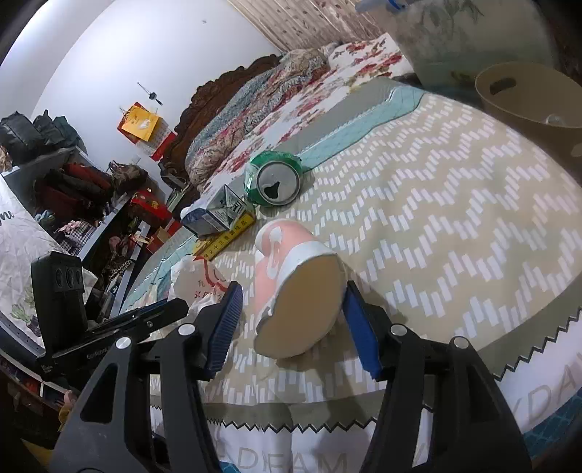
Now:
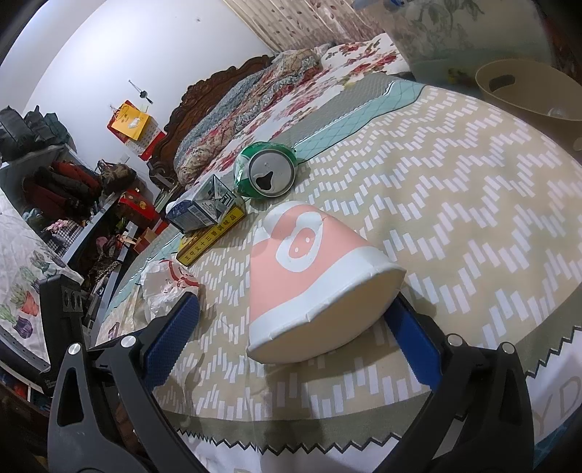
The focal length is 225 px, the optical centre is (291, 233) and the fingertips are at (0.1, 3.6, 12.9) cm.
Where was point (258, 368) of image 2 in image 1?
[264, 359]
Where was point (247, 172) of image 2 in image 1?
[256, 182]
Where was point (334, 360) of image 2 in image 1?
[326, 352]
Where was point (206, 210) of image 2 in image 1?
[218, 218]
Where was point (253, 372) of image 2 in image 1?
[260, 362]
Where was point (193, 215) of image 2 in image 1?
[207, 222]
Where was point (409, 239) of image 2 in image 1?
[396, 249]
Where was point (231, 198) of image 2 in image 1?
[241, 206]
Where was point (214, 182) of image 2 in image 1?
[225, 191]
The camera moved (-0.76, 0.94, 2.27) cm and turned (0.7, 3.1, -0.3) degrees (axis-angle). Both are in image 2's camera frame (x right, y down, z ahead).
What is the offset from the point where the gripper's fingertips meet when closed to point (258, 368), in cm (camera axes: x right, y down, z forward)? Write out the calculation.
In image 1: (264, 359)
Lens distortion: too large to triangulate
Depth ≈ 12.5 cm
Right of the camera ≈ -2.1 cm
Down from the camera ≈ 8.7 cm
Offset = (right, down, depth) - fingertips = (-2.1, 8.7, 12.5) - (0.1, 3.6, 12.9) = (-2.2, 5.1, -0.4) cm
Between the fingers? no
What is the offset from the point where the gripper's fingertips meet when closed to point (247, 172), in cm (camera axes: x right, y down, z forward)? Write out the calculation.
In image 1: (256, 182)
Lens distortion: too large to triangulate
Depth ≈ 24.1 cm
Right of the camera ≈ -4.9 cm
Down from the camera ≈ -6.9 cm
Offset = (right, down, depth) - fingertips = (-4.9, -6.9, 24.1) - (0.1, 3.6, 12.9) = (-5.0, -10.5, 11.2) cm
Between the fingers? no
